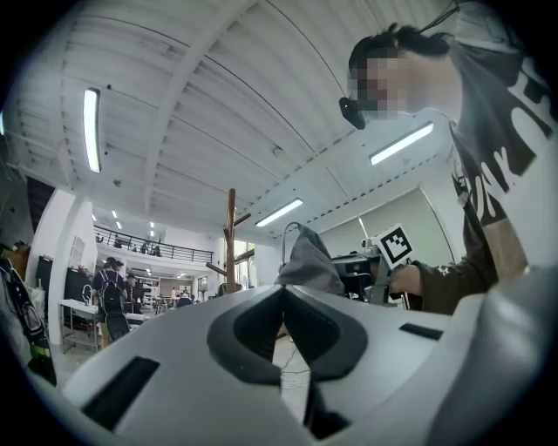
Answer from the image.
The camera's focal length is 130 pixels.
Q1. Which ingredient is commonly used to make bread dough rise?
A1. Yeast

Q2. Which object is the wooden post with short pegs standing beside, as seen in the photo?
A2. The wooden post appears next to an item draped in grey fabric.

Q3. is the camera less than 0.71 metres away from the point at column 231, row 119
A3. Nope.

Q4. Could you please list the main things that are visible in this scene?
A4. The scene shows people, ceiling lights, a wooden post, tables, a balcony railing, a square black-and-white marker and a dark gripper.

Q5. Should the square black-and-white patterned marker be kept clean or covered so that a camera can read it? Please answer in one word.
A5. Clean

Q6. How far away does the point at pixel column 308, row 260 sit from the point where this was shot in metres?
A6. ~0.21 metres.

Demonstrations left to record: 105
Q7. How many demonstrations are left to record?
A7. There are 105 demonstrations left to record.

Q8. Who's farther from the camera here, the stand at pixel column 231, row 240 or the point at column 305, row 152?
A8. The point at column 305, row 152.

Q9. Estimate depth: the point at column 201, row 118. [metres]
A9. ~1.13 metres.

